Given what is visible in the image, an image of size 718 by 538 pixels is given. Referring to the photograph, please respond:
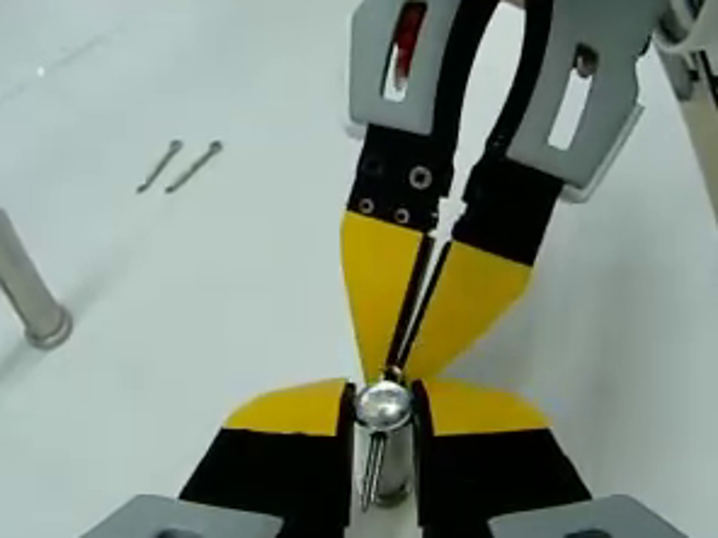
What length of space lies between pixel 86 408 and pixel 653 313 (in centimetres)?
24.6

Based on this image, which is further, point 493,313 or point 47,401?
point 47,401

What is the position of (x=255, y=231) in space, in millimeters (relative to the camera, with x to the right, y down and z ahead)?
(-52, -18, 257)

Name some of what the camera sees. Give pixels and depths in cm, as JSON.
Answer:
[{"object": "thin cotter pin", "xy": [197, 166], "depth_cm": 29.6}]

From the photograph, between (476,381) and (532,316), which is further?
(532,316)

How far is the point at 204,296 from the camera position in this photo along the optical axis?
226 millimetres

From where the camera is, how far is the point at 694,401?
6.92 inches

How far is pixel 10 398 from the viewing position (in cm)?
18.2

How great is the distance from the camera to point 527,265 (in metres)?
0.12

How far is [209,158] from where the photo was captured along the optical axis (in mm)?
302

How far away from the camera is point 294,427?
0.10m

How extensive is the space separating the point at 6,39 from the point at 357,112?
643 millimetres

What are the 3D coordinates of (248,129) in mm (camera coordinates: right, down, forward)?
(-73, -90, 323)

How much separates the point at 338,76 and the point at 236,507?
35.7 centimetres

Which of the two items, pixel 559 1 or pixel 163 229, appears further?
pixel 163 229

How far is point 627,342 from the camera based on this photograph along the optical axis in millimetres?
200

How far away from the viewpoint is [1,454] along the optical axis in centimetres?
16.3

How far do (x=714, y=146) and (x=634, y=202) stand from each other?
1.88 m
